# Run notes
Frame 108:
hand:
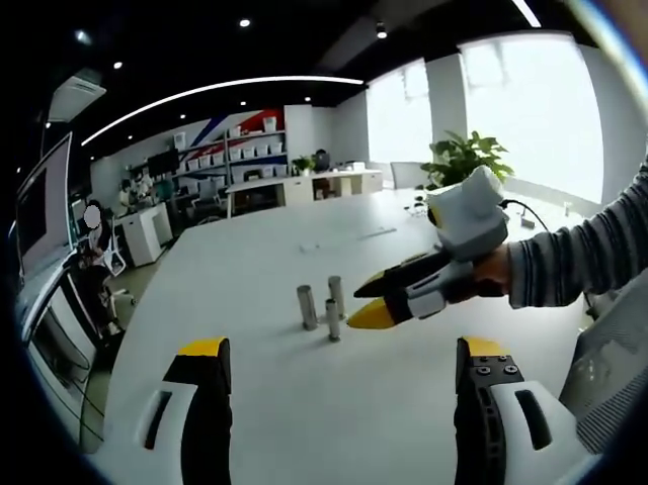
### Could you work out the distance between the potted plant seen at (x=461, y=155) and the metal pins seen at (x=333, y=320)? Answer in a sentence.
It's about 0.84 metres.

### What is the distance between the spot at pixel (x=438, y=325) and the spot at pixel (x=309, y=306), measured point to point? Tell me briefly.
0.18 metres or so.

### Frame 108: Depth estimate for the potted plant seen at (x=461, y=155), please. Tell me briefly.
0.72 metres.

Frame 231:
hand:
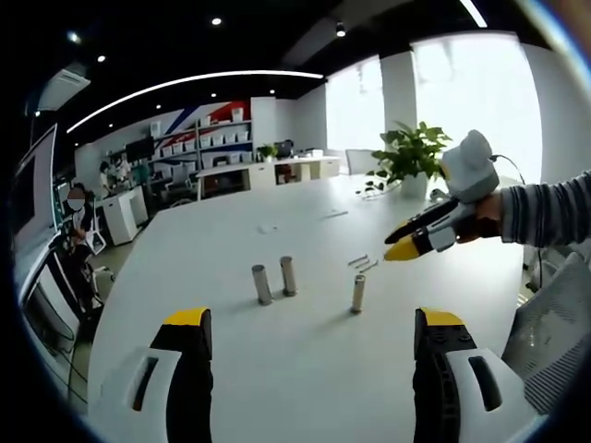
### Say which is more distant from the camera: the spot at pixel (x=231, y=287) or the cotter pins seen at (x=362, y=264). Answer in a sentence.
The more distant is the cotter pins seen at (x=362, y=264).

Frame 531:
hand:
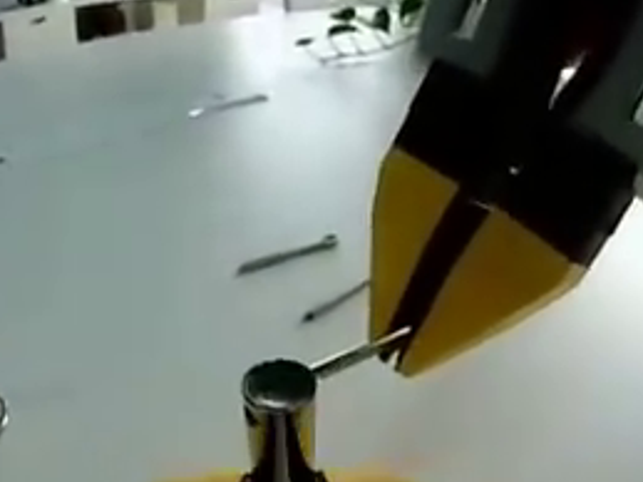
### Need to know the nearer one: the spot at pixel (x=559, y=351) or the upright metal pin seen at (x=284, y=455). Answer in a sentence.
That would be the upright metal pin seen at (x=284, y=455).

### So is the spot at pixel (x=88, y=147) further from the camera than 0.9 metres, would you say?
No.

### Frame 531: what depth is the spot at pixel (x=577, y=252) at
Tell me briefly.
About 0.09 metres.

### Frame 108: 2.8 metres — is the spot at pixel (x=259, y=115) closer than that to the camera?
No.

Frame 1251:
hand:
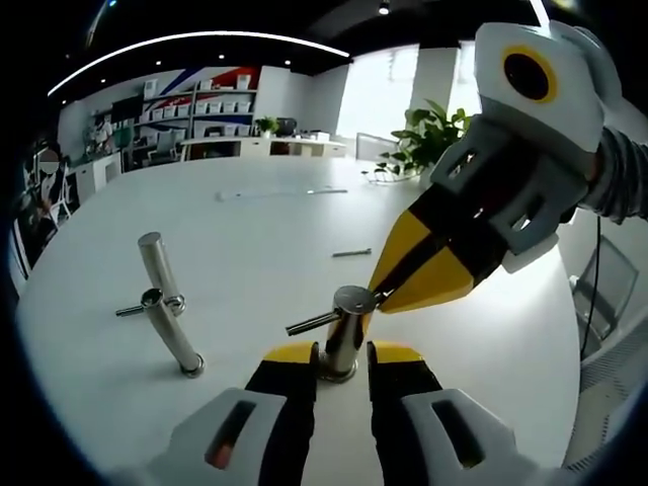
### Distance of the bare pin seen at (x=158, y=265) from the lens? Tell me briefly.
Close to 0.11 metres.

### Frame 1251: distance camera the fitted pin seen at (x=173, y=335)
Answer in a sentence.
It's about 0.08 metres away.

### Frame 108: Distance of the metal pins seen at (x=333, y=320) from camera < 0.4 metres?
Yes.

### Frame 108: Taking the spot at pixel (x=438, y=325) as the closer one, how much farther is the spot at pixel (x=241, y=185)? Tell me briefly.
2.85 metres farther.

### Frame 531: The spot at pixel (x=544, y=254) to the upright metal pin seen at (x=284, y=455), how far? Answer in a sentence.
It comes to 0.06 metres.

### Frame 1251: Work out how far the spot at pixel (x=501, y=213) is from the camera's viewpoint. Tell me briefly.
Close to 0.08 metres.

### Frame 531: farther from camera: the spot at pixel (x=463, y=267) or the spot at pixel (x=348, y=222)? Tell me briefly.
Probably the spot at pixel (x=348, y=222).

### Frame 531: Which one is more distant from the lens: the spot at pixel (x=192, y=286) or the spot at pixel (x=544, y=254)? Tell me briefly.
the spot at pixel (x=192, y=286)

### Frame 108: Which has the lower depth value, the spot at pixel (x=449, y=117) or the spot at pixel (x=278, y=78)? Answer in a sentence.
The spot at pixel (x=449, y=117) is nearer.

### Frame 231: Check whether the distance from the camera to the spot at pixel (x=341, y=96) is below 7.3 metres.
Yes.

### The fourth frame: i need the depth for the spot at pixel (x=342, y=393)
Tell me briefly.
0.11 metres.

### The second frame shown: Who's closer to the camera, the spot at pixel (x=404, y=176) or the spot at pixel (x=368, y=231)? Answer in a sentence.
The spot at pixel (x=368, y=231) is nearer.

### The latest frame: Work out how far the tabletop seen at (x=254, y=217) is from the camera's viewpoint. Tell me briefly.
About 0.30 metres from the camera.

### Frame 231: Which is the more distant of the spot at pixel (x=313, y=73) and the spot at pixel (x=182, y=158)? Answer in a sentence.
The spot at pixel (x=182, y=158) is further.

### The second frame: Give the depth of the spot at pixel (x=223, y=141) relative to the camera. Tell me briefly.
Looks like 4.37 metres.

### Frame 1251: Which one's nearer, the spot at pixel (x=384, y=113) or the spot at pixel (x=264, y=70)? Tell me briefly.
the spot at pixel (x=384, y=113)

